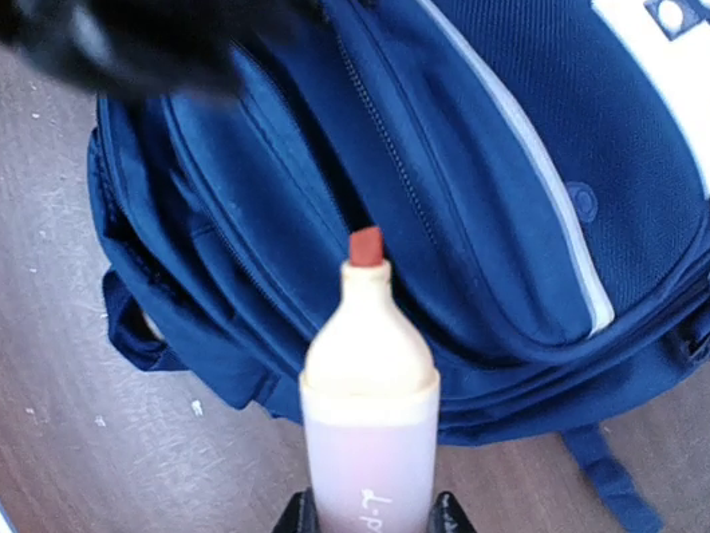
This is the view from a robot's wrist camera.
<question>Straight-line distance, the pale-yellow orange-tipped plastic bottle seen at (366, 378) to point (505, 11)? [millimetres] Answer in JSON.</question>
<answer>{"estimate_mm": 167}</answer>
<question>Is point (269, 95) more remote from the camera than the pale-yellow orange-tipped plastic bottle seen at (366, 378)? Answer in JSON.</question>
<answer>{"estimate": true}</answer>
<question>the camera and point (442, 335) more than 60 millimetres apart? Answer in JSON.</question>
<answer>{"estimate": true}</answer>
